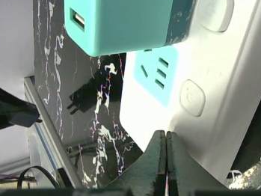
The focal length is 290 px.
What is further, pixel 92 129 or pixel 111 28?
pixel 92 129

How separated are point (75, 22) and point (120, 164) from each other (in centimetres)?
21.1

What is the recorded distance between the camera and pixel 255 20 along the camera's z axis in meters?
0.095

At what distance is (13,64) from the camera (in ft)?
1.903

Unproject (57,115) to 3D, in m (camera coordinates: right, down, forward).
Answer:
(-0.109, 0.027, 0.462)

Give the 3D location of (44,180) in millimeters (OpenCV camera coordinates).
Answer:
(-186, 181, 668)

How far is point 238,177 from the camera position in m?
0.158

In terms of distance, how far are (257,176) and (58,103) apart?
348 millimetres

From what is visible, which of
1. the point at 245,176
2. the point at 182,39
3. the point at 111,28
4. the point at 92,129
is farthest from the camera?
the point at 92,129

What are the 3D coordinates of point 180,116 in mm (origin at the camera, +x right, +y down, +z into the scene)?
(24, 9, 140)

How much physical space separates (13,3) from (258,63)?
471 mm

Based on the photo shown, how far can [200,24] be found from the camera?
115mm

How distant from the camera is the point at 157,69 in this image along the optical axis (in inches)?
5.85

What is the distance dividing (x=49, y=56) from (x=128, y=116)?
0.274 meters

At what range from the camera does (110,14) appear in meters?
0.098

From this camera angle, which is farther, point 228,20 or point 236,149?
point 236,149

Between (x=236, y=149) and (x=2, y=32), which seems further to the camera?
(x=2, y=32)

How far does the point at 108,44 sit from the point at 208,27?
0.039 m

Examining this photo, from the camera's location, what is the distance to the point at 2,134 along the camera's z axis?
700 mm

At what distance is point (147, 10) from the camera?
10.4 cm

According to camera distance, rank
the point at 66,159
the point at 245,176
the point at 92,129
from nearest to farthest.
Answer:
the point at 245,176 < the point at 92,129 < the point at 66,159

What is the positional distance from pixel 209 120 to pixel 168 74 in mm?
32

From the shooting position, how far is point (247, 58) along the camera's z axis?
0.336 ft
